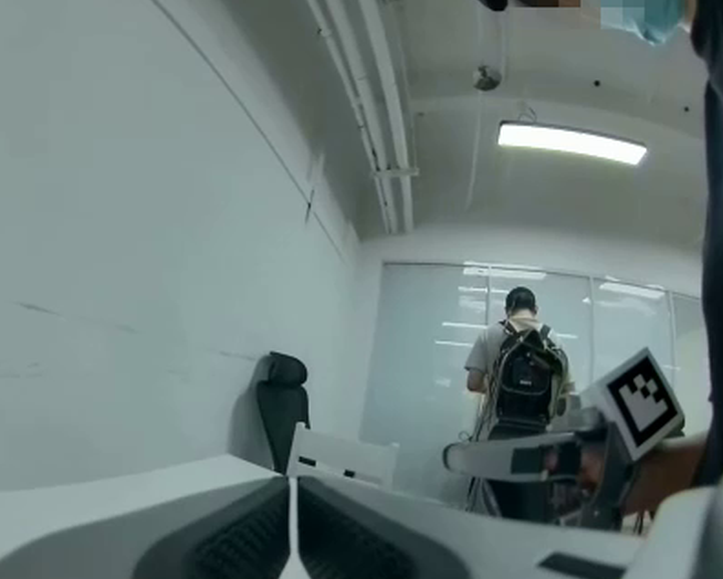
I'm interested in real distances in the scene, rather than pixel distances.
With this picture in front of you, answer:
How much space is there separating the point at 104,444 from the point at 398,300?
263.6cm

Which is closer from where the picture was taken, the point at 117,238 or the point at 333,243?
the point at 117,238

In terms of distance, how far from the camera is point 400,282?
292.0 cm

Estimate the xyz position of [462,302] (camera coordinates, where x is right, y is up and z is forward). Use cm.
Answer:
(100.3, -10.8, 276.5)

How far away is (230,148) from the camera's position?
1.03 m

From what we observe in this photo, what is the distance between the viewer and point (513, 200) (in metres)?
3.09

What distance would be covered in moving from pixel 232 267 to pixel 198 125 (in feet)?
1.86

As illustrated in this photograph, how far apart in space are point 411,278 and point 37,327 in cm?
285.3

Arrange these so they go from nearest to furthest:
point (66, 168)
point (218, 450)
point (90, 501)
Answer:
1. point (90, 501)
2. point (66, 168)
3. point (218, 450)

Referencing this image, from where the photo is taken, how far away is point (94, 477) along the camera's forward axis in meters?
0.39

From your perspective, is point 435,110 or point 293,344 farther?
point 435,110

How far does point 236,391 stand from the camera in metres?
1.05

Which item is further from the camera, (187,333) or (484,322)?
(484,322)

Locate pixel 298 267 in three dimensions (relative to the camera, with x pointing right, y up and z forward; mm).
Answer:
(-376, 140, 1655)

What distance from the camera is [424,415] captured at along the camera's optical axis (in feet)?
7.95

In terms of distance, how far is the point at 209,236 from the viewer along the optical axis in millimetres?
920

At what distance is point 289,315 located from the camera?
155.1cm

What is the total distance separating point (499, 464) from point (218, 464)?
663 millimetres

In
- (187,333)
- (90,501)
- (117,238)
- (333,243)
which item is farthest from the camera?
(333,243)

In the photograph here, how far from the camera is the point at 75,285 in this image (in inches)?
17.32

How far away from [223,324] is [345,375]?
1830 millimetres

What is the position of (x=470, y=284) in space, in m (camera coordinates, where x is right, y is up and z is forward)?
(1.092, 0.073, 2.822)

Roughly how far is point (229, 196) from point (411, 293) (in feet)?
7.02
